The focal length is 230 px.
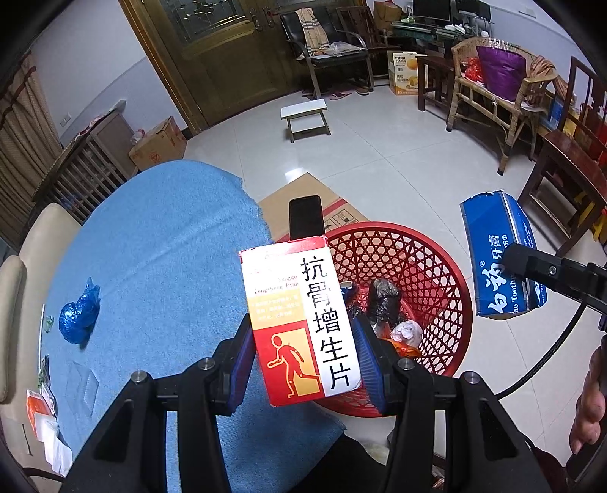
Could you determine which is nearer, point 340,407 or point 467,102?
point 340,407

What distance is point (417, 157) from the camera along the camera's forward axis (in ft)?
3.657

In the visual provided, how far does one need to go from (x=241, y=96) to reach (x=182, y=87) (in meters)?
0.643

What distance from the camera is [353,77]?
1.916 metres

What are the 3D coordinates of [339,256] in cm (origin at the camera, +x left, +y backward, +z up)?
(-5.2, -33.0, 0.7)

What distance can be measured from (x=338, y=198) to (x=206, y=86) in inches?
88.38

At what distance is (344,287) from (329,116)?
166.3 cm

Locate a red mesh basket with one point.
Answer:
(436, 266)

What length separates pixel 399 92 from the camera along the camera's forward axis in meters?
1.555

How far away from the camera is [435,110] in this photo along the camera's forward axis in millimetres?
1339

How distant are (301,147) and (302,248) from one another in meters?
1.465

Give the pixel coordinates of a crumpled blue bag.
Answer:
(79, 317)

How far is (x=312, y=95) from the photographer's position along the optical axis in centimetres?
184.7

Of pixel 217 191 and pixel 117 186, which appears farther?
pixel 117 186

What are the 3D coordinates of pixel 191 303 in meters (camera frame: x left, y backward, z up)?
(0.130, -0.247, -0.050)

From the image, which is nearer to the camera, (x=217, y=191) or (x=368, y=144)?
(x=217, y=191)

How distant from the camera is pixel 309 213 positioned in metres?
0.490

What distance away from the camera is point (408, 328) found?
0.299 meters

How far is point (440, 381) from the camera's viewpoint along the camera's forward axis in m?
0.066

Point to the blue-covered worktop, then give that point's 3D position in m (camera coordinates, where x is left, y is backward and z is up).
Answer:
(159, 247), at (0.225, -0.316, 0.022)
